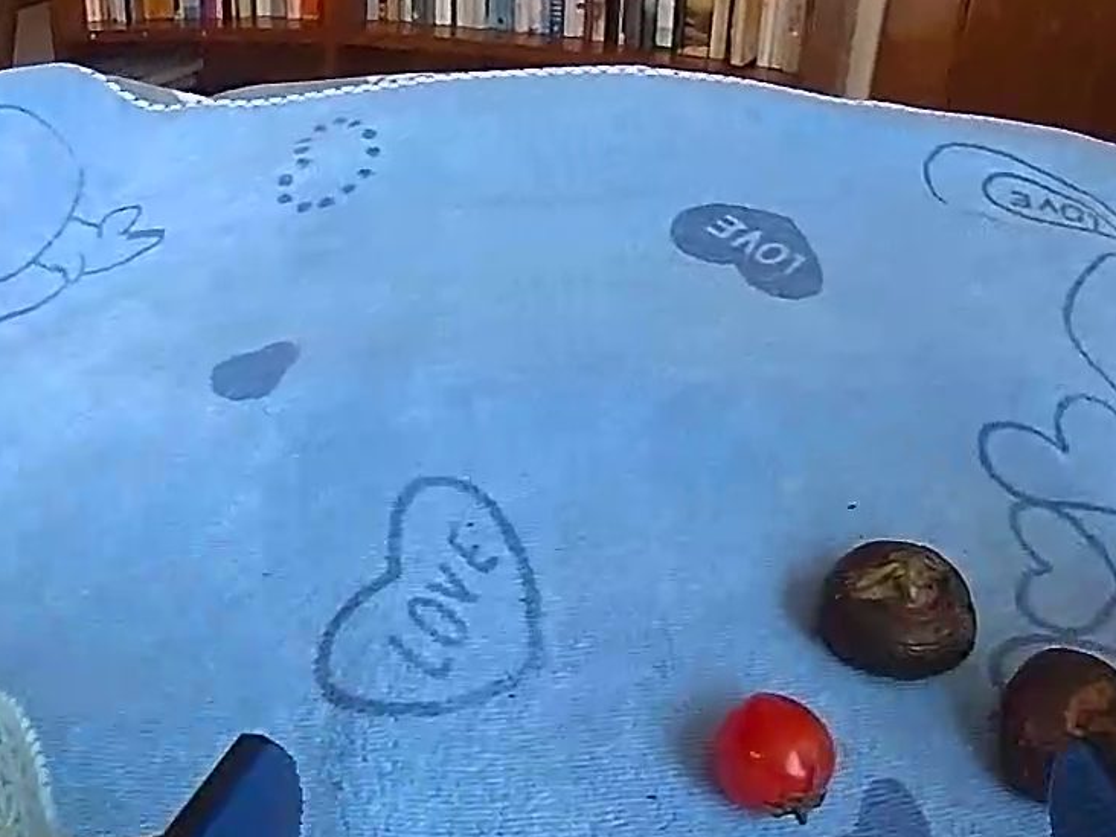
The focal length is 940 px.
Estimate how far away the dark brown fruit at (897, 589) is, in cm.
24.2
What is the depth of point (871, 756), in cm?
21.4
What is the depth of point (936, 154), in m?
0.490
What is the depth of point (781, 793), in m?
0.190
